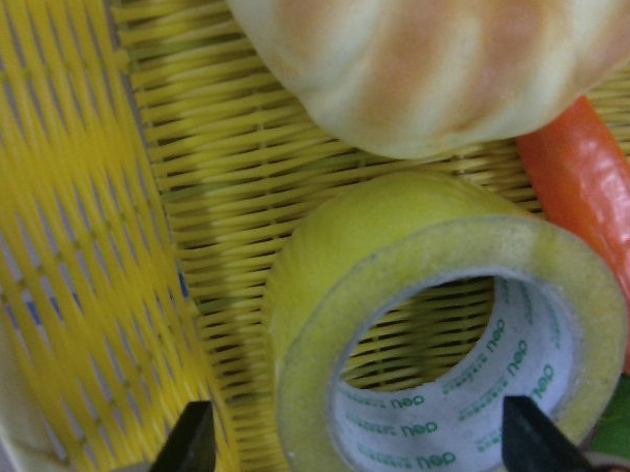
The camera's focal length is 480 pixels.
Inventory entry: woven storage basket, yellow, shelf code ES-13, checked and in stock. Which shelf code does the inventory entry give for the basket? The shelf code is ES-13.
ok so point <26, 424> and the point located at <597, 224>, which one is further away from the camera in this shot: The point located at <597, 224>
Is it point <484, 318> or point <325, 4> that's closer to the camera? Point <325, 4>
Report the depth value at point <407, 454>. Approx. 0.172 meters
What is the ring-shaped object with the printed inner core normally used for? Sticking things together or sealing packages
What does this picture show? A roll of clear yellowish tape lies in a yellow woven basket beside a rounded cream-and-tan striped object and a shiny red-orange item.
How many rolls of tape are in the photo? There is one roll of tape.
